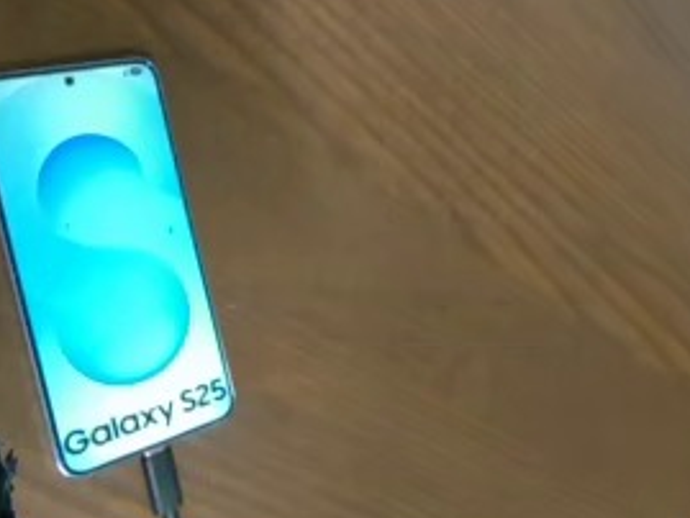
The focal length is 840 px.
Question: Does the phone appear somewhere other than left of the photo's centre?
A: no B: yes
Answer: A

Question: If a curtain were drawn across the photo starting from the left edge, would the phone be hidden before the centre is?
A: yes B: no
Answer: A

